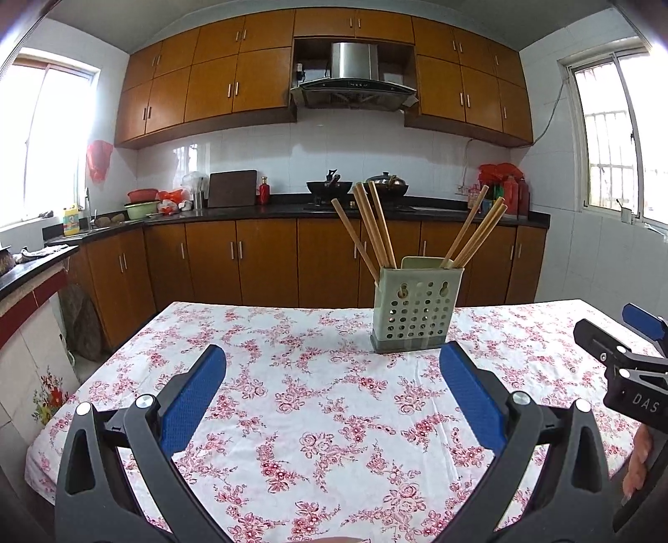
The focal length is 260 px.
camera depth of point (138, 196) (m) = 1.57
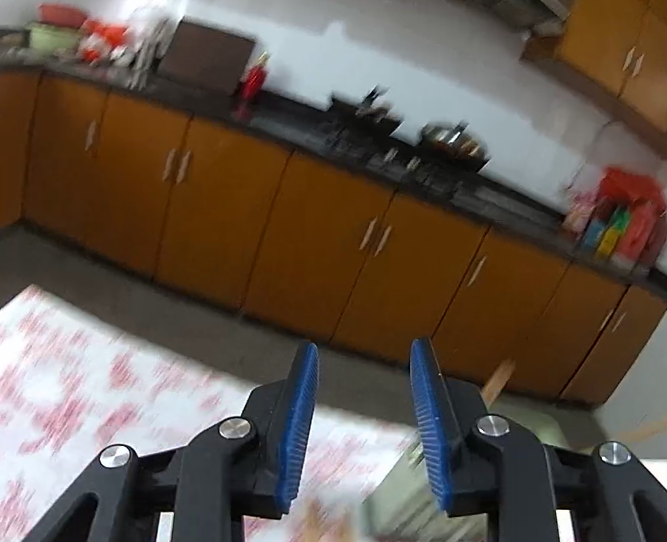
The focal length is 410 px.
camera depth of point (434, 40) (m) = 1.58
